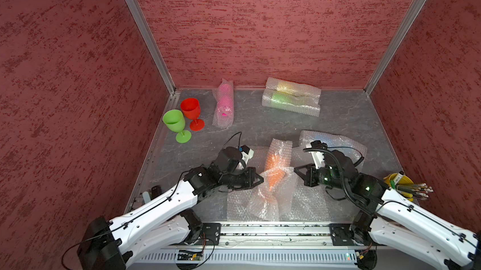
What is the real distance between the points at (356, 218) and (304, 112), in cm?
53.4
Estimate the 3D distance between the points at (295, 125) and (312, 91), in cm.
20.4
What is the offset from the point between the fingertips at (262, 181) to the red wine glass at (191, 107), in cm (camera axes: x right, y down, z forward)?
-33.0, -27.0, 20.6
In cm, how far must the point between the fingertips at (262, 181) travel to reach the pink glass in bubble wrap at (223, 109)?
42.9
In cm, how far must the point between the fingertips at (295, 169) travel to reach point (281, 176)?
5.8
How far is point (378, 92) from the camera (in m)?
1.180
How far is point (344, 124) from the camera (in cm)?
108.3
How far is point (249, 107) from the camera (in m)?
1.149
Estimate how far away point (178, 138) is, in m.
1.024
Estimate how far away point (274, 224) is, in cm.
78.8
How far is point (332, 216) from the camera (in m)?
0.800
